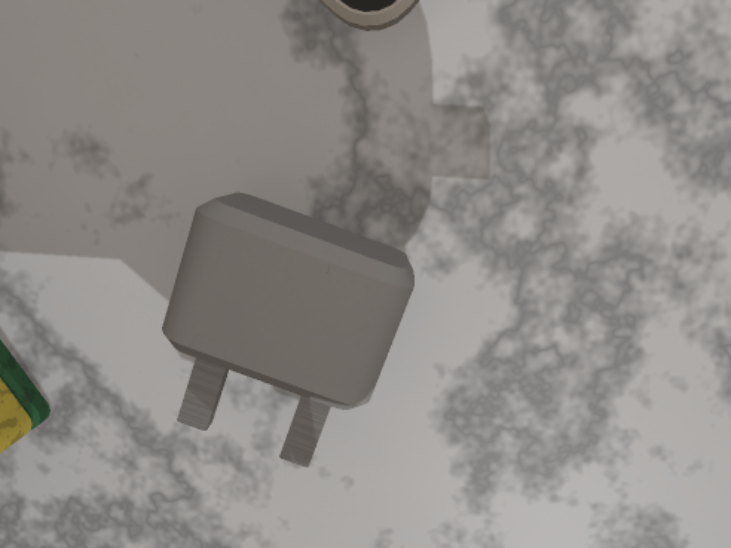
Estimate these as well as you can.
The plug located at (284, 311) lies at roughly 4.1 in from the camera.
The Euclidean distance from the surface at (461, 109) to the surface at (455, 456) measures 3.0 in.
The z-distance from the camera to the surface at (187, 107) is 4.9 in.
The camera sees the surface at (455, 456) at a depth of 5.3 in.
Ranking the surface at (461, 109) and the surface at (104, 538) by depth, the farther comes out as the surface at (104, 538).
